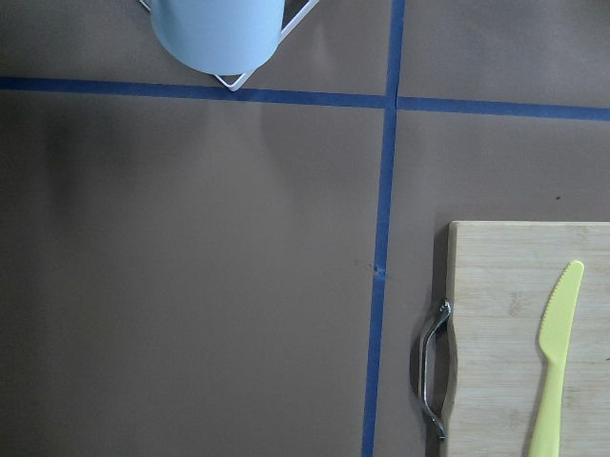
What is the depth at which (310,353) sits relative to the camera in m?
0.35

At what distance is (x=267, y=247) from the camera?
350 millimetres

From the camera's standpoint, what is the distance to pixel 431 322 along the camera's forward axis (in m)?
0.35

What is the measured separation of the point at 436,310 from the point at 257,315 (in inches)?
5.53

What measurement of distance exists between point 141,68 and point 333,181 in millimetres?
174

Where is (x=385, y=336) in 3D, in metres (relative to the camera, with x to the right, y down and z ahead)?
(0.063, 0.084, 0.351)

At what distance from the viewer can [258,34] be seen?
0.734 feet

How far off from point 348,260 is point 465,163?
116 mm

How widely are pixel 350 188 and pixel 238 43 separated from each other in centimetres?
14.8

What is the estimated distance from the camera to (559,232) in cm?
32.4

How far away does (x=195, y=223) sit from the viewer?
1.153ft

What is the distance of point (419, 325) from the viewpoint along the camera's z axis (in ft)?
1.15

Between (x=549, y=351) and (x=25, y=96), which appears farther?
(x=25, y=96)

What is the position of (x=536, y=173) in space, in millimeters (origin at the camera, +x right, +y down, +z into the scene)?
(174, -43, 334)

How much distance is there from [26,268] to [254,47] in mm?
271

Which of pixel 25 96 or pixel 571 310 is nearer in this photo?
pixel 571 310

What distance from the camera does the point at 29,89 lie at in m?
0.35

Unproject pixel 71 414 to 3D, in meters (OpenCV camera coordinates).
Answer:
(-0.195, 0.153, 0.367)

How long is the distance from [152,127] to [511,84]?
0.907 ft

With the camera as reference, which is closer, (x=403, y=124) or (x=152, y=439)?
(x=403, y=124)

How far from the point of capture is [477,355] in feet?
1.11
